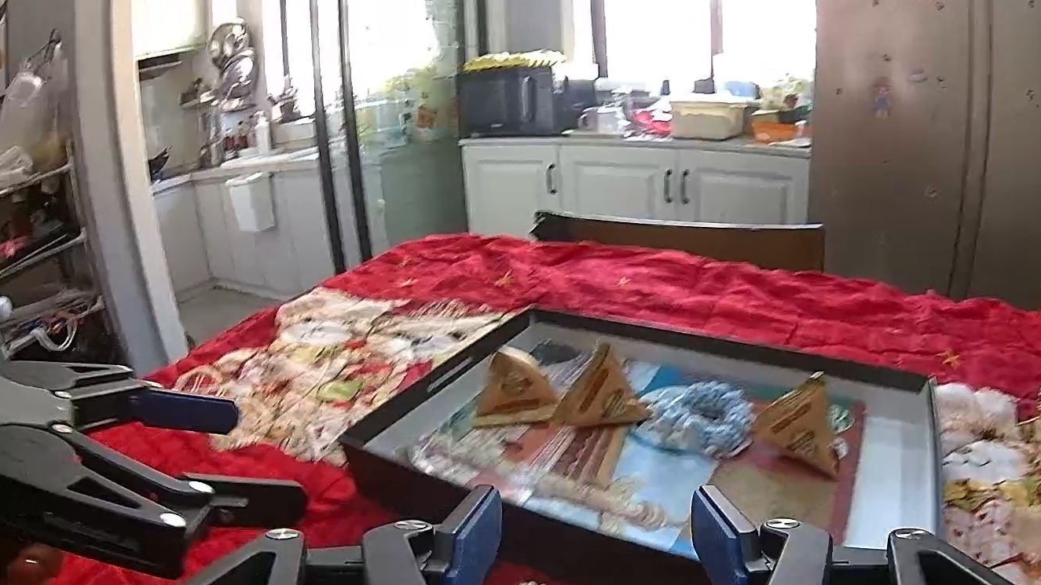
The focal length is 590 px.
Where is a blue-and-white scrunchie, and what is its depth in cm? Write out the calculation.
Position in the image: (701, 415)
Opposite edges: (646, 407), (751, 426)
Size in pixels = sqrt((751 - 646)^2 + (426 - 407)^2) = 107 px
Actual size: about 6.9 cm
Distance = focal length * actual size / size in pixels = 590 * 6.9 / 107 = 38.0 cm
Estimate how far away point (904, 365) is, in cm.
45.1
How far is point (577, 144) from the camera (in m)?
1.990
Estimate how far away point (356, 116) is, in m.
1.846
